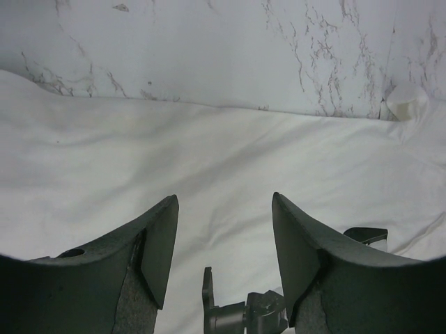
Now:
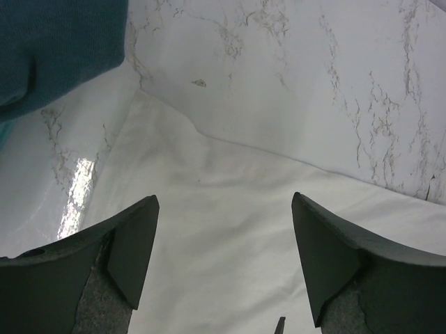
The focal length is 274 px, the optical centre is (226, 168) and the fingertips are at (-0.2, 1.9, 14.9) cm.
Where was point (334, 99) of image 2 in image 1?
[268, 22]
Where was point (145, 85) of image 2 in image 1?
[62, 12]
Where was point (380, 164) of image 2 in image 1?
[326, 88]
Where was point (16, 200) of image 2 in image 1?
out of view
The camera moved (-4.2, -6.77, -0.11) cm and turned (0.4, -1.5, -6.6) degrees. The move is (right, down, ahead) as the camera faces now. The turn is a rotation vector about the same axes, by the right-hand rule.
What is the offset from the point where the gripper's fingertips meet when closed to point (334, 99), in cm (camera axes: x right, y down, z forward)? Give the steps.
Same point in image 1: (268, 22)
Lens distortion: small
Without the rotation = (268, 22) rotated by (-0.4, 1.5, 6.6) degrees = (292, 30)
Shift in y = 30 − 99 = -69 px
Pixels from centre = 30 − 168 = -138 px
Depth = (focal length × move down − pixels from centre × move ahead) / shift = (274 × (-6.77) − (-138) × (-0.11)) / (-69) = (-1854.98 − 15.18) / (-69) = -1870.16 / (-69) = 27.1 cm
Right of the camera = (x − centre x) × depth / focal length = (334 − 226) × 27.1 / 274 = 10.7 cm
Down from the camera = (y − centre y) × depth / focal length = (99 − 168) × 27.1 / 274 = -6.8 cm
From the fingertips = (right, down, depth) − fingertips = (10.7, -6.8, 27.1) − (-0.2, 1.9, 14.9) = (10.9, -8.7, 12.2) cm
Between the fingers? no
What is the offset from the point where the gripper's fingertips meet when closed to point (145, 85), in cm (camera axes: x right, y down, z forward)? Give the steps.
Same point in image 1: (62, 12)
Lens distortion: small
Without the rotation = (62, 12) rotated by (-0.4, 1.5, 6.6) degrees = (91, 0)
Shift in y = 0 − 85 = -85 px
Pixels from centre = 0 − 168 = -168 px
Depth = (focal length × move down − pixels from centre × move ahead) / shift = (274 × (-6.77) − (-168) × (-0.11)) / (-85) = (-1854.98 − 18.48) / (-85) = -1873.46 / (-85) = 22.0 cm
Right of the camera = (x − centre x) × depth / focal length = (145 − 226) × 22.0 / 274 = -6.5 cm
Down from the camera = (y − centre y) × depth / focal length = (85 − 168) × 22.0 / 274 = -6.7 cm
From the fingertips = (right, down, depth) − fingertips = (-6.5, -6.7, 22.0) − (-0.2, 1.9, 14.9) = (-6.3, -8.6, 7.1) cm
Between the fingers? no
